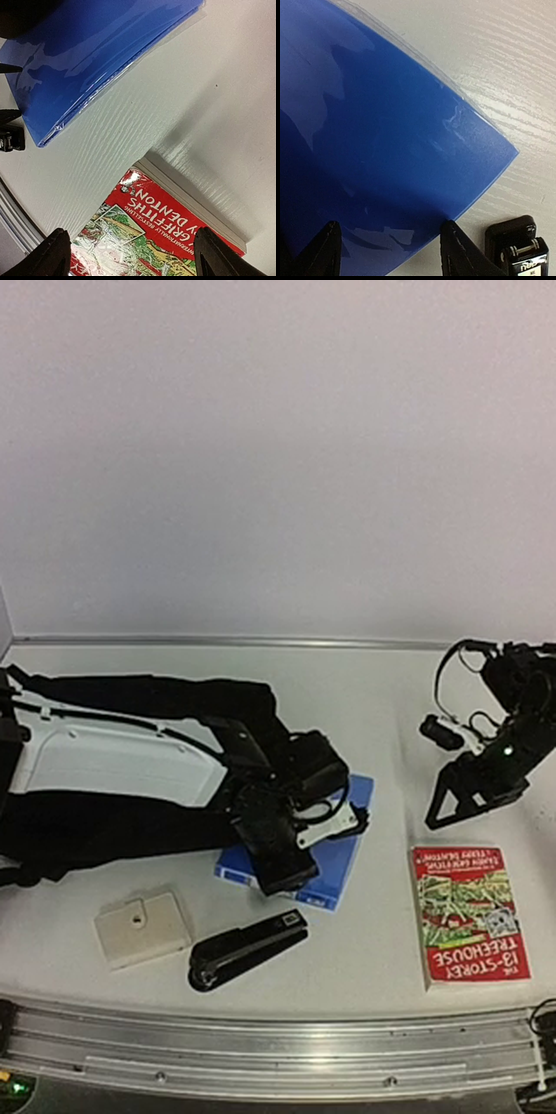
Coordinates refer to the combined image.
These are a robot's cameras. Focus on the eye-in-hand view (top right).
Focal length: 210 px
Please report the left/right offset of the blue folder at column 386, row 131 from the gripper. Reply in plain English.
0.4 cm to the left to line up with the blue folder at column 386, row 131.

Given the wrist camera frame, should the end effector be moved up or down to point directly at the blue folder at column 386, row 131? Answer in a sentence.
Nudge it up.

How far does the hand have to reach forward to get level with the blue folder at column 386, row 131? Tell me briefly.
Something like 3.3 cm.

